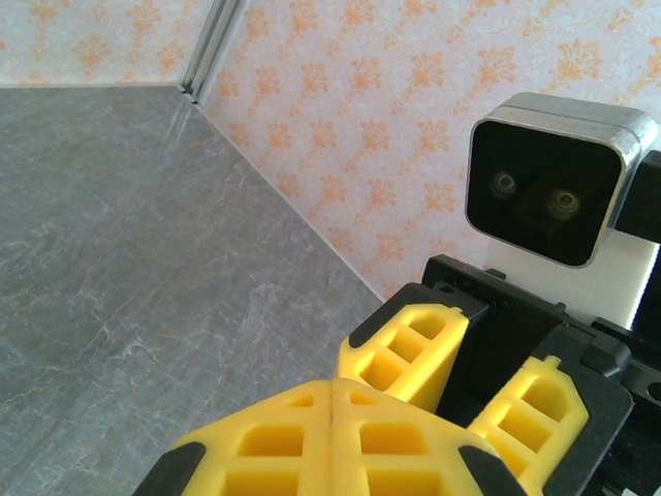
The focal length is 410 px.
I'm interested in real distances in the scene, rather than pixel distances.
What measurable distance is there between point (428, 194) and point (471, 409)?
0.525 m

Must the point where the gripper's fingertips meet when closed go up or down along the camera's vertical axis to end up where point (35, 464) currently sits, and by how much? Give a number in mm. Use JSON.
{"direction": "down", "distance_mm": 124}

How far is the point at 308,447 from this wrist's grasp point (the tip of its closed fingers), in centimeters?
3.1

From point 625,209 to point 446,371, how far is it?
69 mm

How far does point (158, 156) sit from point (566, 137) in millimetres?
568

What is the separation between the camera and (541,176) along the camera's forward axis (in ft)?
0.392

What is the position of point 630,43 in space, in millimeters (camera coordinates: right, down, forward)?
(356, -239, 470)

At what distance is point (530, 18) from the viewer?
0.506 meters

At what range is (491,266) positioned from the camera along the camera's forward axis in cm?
16.2

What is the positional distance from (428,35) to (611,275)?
21.15 inches

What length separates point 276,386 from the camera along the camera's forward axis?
1.472 ft

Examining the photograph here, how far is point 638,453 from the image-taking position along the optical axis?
12.1 cm

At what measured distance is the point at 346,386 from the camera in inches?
3.36

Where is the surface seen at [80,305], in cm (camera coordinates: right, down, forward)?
(-23.5, 5.4, 38.6)

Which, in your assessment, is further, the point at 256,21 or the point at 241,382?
the point at 256,21

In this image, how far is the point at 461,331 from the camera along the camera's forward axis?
5.03 inches

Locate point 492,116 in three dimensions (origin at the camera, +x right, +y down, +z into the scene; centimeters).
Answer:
(5.0, -4.0, 12.2)

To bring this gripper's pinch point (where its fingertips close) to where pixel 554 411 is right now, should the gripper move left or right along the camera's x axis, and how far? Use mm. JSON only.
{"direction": "right", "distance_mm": 60}

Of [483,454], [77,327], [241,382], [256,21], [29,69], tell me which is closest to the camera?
[483,454]

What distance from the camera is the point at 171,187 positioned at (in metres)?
0.553

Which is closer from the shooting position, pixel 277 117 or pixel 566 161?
pixel 566 161

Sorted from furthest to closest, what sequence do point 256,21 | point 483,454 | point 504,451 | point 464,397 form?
point 256,21, point 464,397, point 504,451, point 483,454

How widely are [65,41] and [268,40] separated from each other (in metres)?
0.302

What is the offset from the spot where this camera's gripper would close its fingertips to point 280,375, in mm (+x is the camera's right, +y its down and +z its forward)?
(-52, 109, 368)

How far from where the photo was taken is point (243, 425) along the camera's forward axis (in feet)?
0.230

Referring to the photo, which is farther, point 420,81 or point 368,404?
point 420,81
